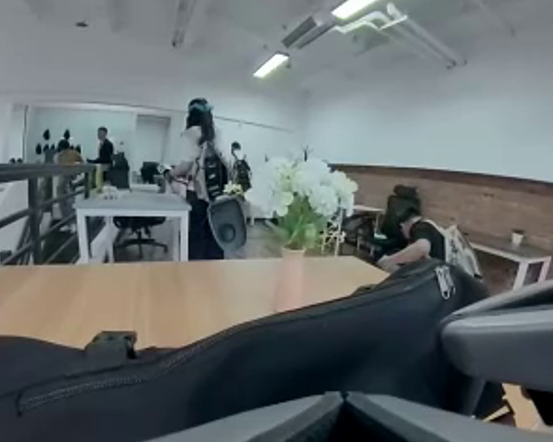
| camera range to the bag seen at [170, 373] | 0.13 m |
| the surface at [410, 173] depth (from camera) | 3.52 m |
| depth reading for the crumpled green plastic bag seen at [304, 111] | crumpled green plastic bag not visible |
